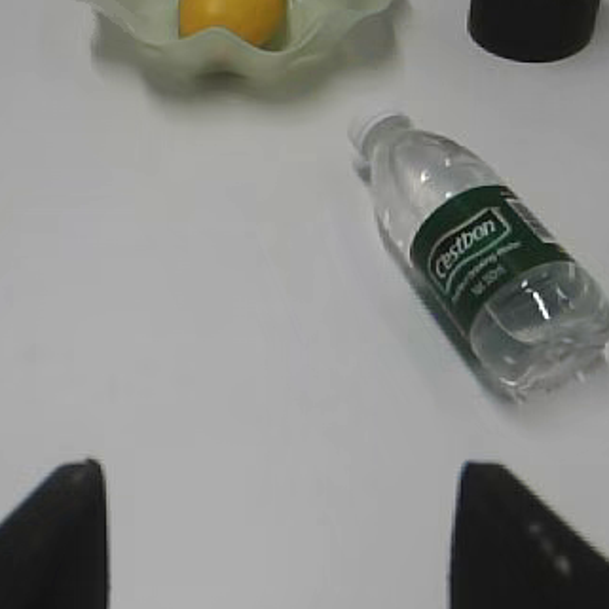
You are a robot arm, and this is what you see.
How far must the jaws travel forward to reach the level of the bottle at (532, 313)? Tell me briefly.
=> 0.263 m more.
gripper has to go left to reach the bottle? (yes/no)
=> No
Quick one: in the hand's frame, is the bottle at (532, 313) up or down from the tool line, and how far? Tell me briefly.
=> Move 0.081 m down.
